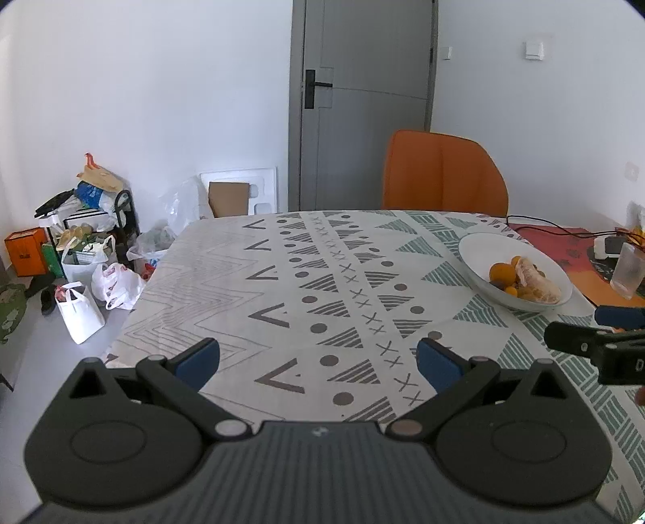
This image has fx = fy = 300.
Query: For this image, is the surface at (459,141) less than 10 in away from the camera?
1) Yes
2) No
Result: 2
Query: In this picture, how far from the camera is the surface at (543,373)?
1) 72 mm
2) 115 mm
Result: 1
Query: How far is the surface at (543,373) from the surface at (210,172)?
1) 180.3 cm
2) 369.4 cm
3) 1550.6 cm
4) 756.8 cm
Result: 1
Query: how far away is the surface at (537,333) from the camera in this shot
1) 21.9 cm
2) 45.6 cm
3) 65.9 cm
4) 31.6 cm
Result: 4
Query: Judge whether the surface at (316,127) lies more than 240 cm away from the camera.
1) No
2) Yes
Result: 1
